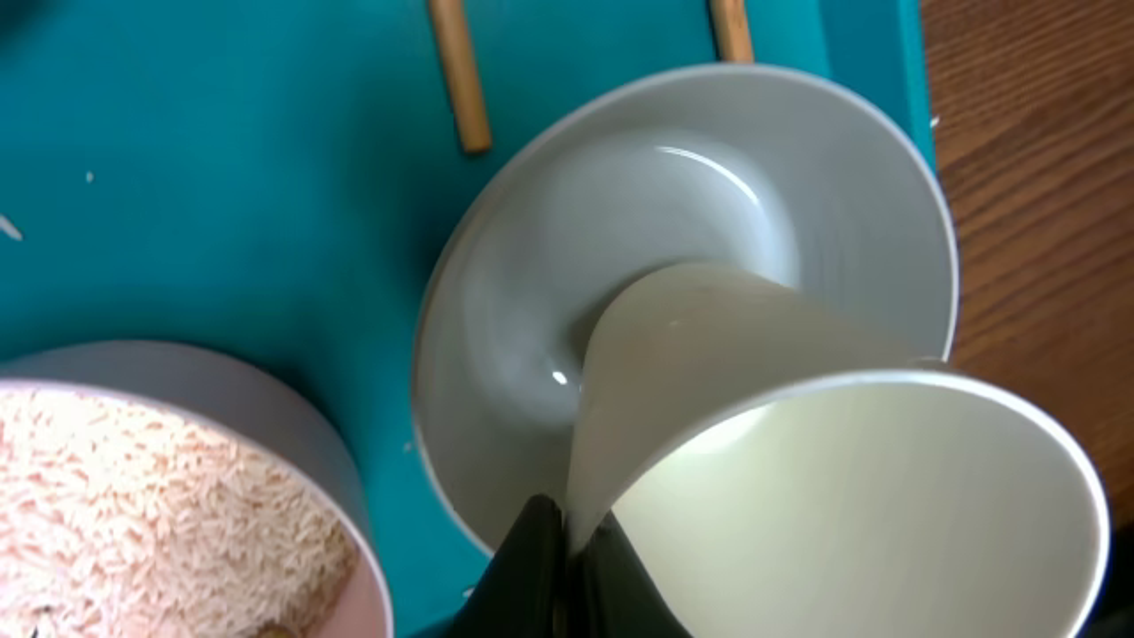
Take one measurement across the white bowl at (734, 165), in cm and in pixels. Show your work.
Actual size ≈ 11.0 cm
Opposite edges: (413, 380), (923, 162)
Apparent size = sqrt((923 - 413)^2 + (380 - 162)^2) = 555 px
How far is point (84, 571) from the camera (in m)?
0.137
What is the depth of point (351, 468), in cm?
14.6
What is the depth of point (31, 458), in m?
0.129
